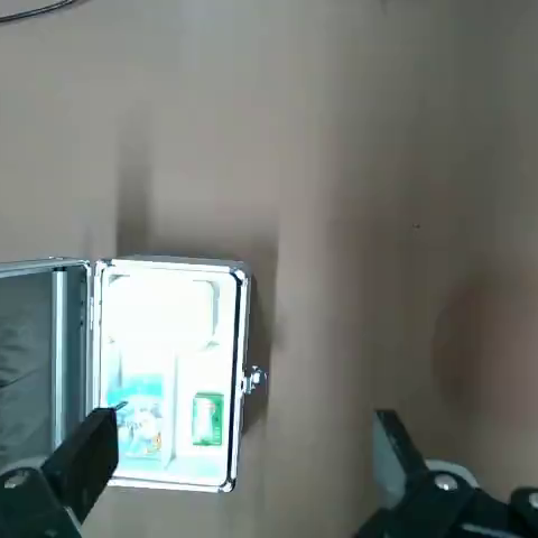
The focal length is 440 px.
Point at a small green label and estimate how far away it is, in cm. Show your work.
Pixel: (207, 409)
Opposite edges: (207, 392), (207, 445)
Span in the image = 445 - 392 = 53 px
Actual span: about 6.2 cm
Distance = focal length * actual span / span in the image = 440 * 6.2 / 53 = 51.5 cm
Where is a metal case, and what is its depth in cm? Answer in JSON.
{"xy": [181, 380], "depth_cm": 49.7}
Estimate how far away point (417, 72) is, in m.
0.551
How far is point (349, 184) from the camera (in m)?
0.565
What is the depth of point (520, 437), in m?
0.596
